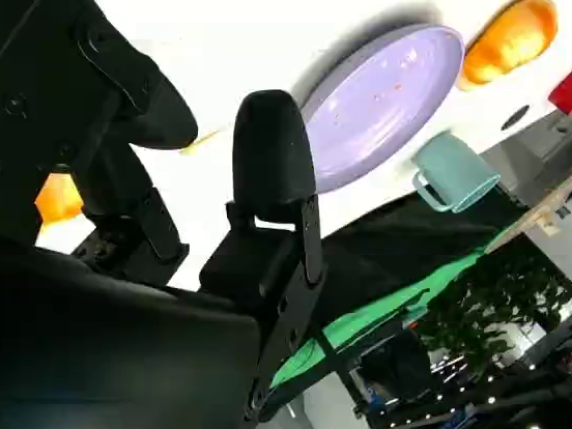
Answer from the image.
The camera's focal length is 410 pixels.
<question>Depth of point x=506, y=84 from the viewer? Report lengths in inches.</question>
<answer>Maybe 22.3 in.</answer>
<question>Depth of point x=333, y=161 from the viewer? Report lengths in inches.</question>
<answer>Maybe 16.8 in.</answer>
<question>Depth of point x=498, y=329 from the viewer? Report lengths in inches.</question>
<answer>Maybe 158.0 in.</answer>
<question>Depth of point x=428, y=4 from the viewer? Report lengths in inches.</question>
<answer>Maybe 12.9 in.</answer>
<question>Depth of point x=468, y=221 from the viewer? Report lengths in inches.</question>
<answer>Maybe 44.6 in.</answer>
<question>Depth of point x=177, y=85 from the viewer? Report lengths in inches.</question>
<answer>Maybe 9.7 in.</answer>
